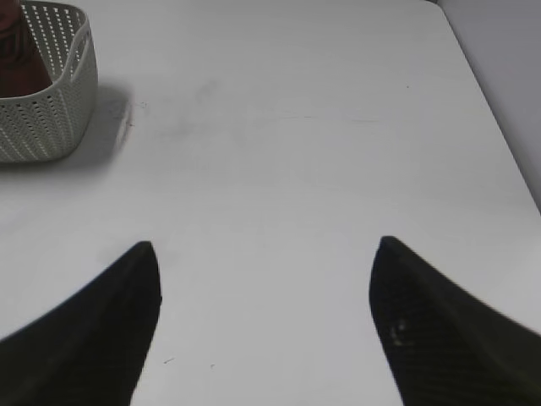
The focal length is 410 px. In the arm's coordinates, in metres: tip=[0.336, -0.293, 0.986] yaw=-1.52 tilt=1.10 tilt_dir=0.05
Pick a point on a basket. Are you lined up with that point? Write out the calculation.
Basket: pixel (46, 101)
Spot straight below the gripper: below the picture
Error right in the picture ≈ -0.173 m
Error up in the picture ≈ 0.209 m
Picture right, in the arm's axes = (cos(yaw), sin(yaw)) = (cos(-1.52), sin(-1.52)) = (0.051, -0.999)
Picture up, in the arm's axes = (-sin(yaw), cos(yaw)) = (0.999, 0.051)
Move = error right × picture right + error up × picture up = -0.173 × (0.051, -0.999) + 0.209 × (0.999, 0.051) = (0.200, 0.183) m
Goal = tip + move = (0.336, -0.293) + (0.200, 0.183) = (0.536, -0.110) m
Length of the move = √(0.200² + 0.183²) = 0.271 m
Lined up (within 0.02 m)? 0.271 ≥ 0.02, so no
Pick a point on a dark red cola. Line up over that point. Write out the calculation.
Dark red cola: pixel (21, 55)
Spot straight below the gripper: below the picture
Error right in the picture ≈ -0.197 m
Error up in the picture ≈ 0.246 m
Picture right, in the arm's axes = (cos(yaw), sin(yaw)) = (cos(-1.52), sin(-1.52)) = (0.051, -0.999)
Picture up, in the arm's axes = (-sin(yaw), cos(yaw)) = (0.999, 0.051)
Move = error right × picture right + error up × picture up = -0.197 × (0.051, -0.999) + 0.246 × (0.999, 0.051) = (0.236, 0.209) m
Goal = tip + move = (0.336, -0.293) + (0.236, 0.209) = (0.572, -0.084) m
Length of the move = √(0.236² + 0.209²) = 0.315 m
Already lined up (within 0.02 m)? 0.315 ≥ 0.02, so no
